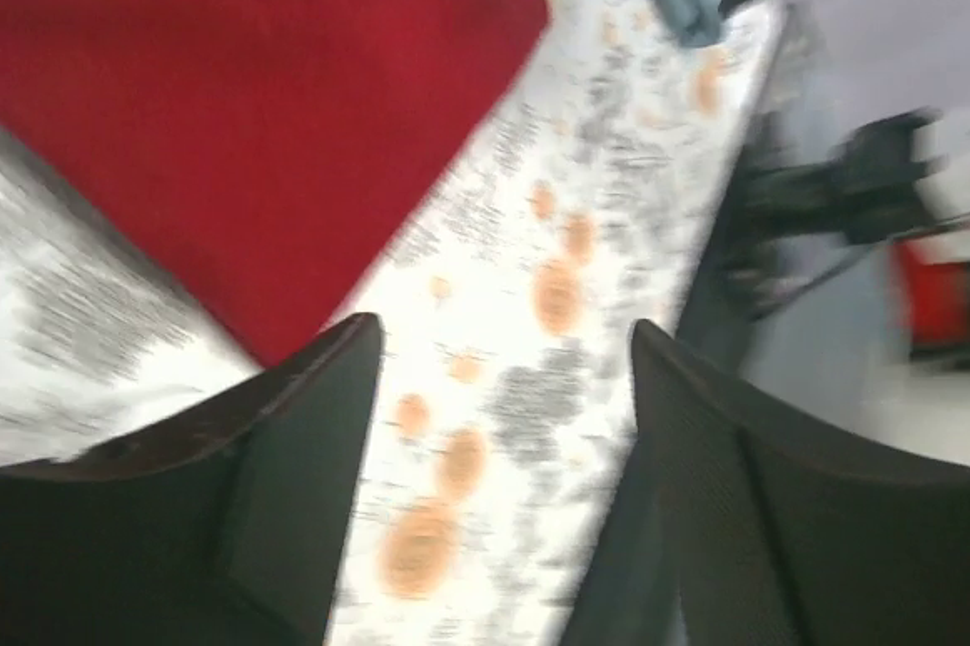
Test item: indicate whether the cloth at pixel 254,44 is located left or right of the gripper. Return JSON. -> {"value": "left"}
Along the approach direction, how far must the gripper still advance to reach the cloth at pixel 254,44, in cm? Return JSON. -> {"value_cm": 11.9}
